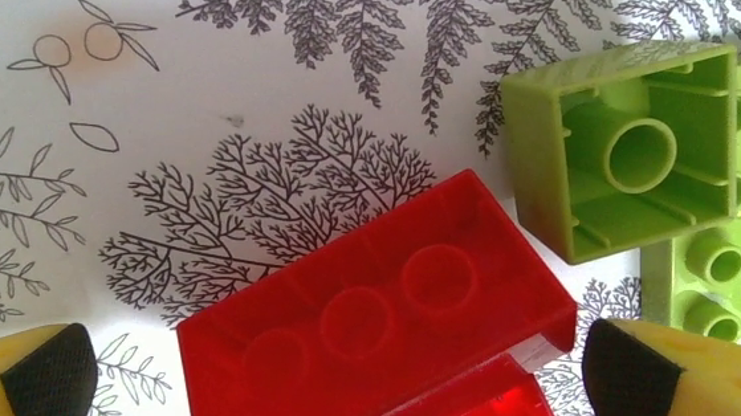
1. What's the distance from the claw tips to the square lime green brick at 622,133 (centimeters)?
6.2 cm
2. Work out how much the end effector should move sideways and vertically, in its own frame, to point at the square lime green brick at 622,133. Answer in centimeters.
Right: 4.7 cm, up: 3.8 cm
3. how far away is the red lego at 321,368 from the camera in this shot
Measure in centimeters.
8.3 cm
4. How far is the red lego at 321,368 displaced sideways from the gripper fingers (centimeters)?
Left: 0.3 cm
